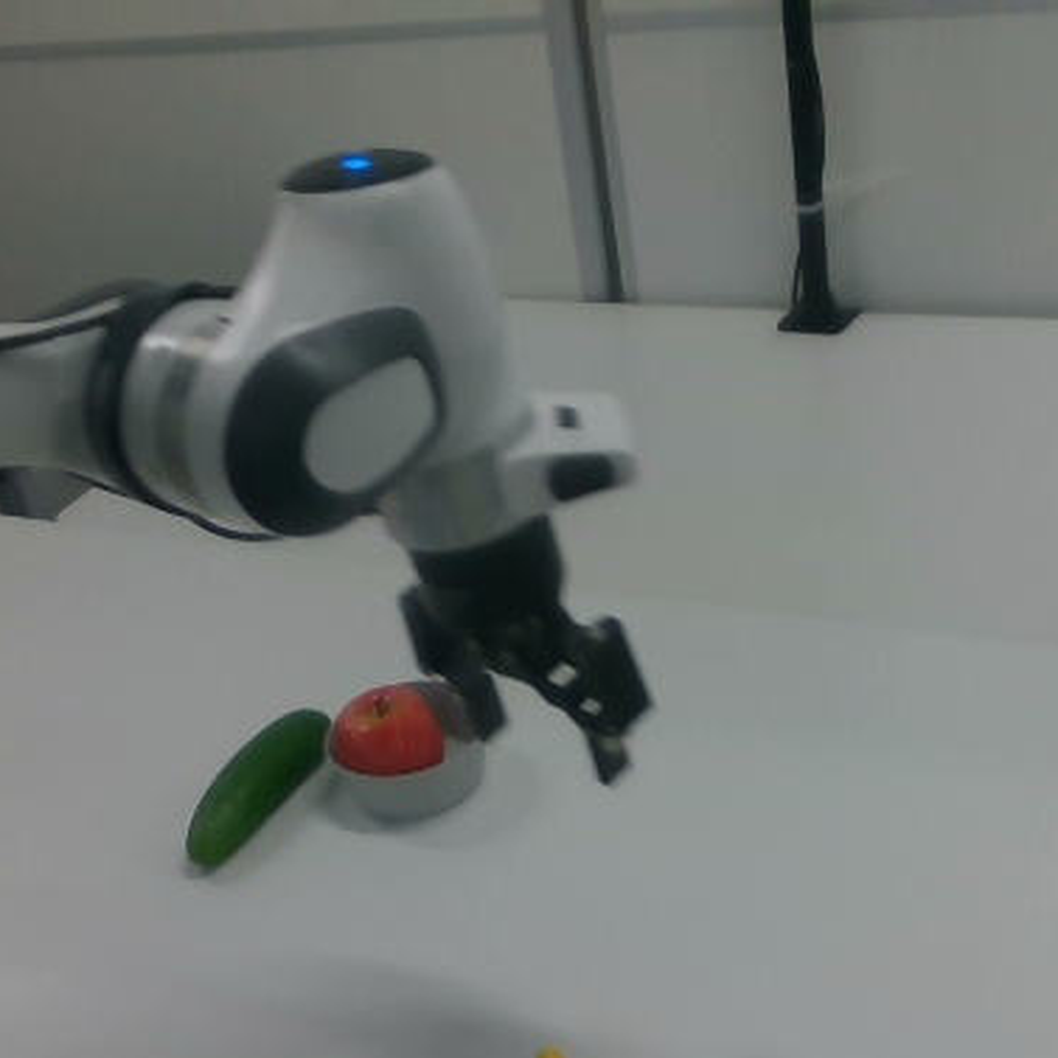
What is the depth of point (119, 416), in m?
0.732
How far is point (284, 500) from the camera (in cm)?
70.5
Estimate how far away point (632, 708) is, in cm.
87.1
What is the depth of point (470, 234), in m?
0.756
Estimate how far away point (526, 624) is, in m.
0.860
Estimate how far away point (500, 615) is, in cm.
84.3
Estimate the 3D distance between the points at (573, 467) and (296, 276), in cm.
16.4
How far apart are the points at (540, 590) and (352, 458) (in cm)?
16.2
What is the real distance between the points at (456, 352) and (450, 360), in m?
0.004
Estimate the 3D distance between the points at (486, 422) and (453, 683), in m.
0.202
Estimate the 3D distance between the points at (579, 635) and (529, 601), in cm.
3.1
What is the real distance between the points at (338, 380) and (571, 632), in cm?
21.1
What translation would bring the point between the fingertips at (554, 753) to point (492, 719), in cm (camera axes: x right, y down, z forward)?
-3.5, -1.8, 2.1
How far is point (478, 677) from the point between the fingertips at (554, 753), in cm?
6.0
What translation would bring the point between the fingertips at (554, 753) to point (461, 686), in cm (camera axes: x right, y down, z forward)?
-5.1, -3.7, -0.6
